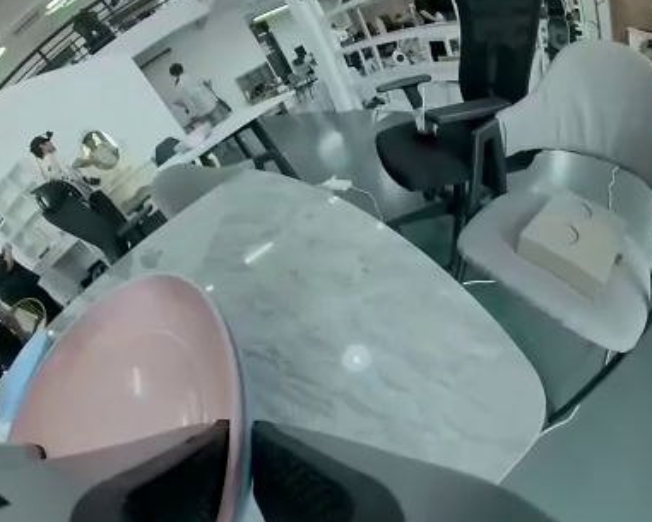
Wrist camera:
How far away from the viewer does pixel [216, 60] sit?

Approximately 456.9 centimeters.

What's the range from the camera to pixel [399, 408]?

It's roughly 14.8 centimeters from the lens.

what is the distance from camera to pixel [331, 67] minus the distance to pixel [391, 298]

Roughly 259.5 centimeters farther from the camera.

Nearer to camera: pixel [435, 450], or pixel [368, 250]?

Pixel [435, 450], it seems.

